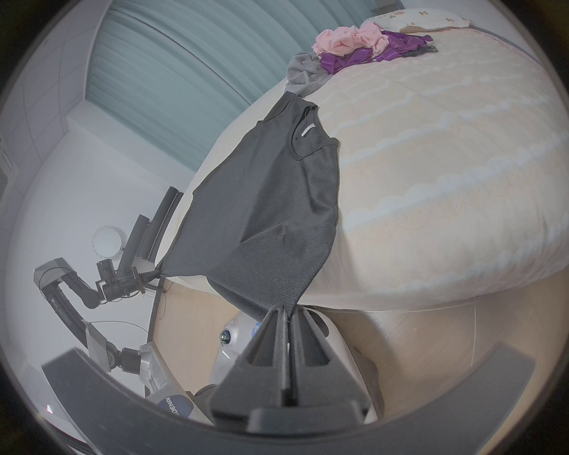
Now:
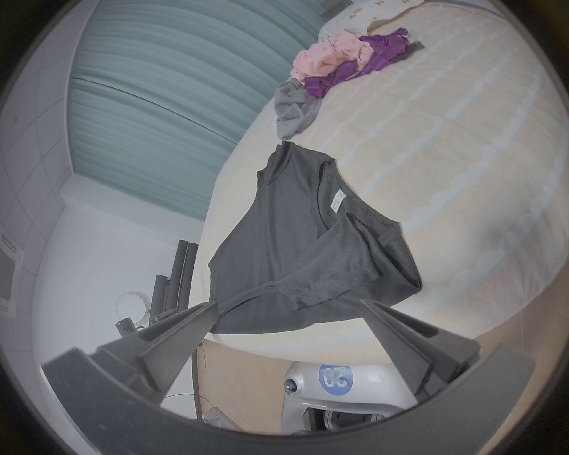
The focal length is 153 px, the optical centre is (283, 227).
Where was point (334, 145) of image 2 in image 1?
[321, 107]
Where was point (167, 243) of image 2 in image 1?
[157, 187]
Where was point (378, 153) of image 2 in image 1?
[350, 112]
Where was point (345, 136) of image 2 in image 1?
[332, 101]
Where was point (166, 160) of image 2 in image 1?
[177, 104]
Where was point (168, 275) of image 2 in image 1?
[150, 218]
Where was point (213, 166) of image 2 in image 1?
[222, 122]
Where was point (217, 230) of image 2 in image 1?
[205, 174]
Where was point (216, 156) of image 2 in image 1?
[227, 112]
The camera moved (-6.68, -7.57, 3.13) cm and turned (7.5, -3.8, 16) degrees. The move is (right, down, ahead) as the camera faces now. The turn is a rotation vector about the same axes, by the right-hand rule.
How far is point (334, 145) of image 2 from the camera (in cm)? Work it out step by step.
Same point in image 1: (321, 107)
Lens distortion: too large to triangulate
Estimated depth ≈ 26.4 cm
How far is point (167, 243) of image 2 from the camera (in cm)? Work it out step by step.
Same point in image 1: (157, 187)
Lens distortion: too large to triangulate
Estimated depth ≈ 208.5 cm
